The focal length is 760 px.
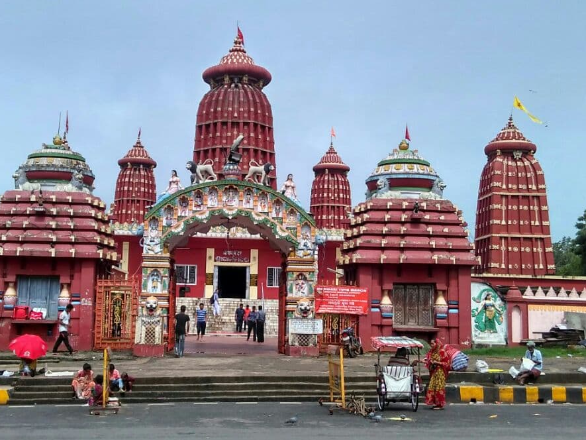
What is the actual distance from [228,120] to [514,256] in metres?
17.0

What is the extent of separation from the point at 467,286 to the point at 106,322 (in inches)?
470

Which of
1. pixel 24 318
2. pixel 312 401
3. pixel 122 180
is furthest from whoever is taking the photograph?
pixel 122 180

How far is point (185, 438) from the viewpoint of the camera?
11580 mm

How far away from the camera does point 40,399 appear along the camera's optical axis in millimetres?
16173

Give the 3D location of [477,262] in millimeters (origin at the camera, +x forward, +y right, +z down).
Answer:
(25622, 6129, 1416)

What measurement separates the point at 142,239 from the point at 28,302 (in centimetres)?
438

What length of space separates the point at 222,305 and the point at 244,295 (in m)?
5.58

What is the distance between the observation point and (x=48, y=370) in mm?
19094

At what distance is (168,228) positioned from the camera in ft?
79.0

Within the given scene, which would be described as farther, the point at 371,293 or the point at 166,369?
the point at 371,293

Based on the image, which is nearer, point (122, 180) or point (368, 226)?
point (368, 226)

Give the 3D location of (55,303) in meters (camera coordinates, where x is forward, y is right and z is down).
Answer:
(24.73, -7.79, 2.75)

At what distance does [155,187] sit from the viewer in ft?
187

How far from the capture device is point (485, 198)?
4355 cm

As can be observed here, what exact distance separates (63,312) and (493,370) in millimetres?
12787

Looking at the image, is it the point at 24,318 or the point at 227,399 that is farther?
the point at 24,318

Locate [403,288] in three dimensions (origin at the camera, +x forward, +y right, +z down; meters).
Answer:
(26.03, 3.74, 2.32)

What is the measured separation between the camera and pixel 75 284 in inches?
971

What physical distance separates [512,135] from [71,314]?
2824 centimetres

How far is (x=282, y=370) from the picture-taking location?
19314mm

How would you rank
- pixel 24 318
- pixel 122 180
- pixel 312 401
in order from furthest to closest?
pixel 122 180, pixel 24 318, pixel 312 401

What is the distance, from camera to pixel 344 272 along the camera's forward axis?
92.7 feet
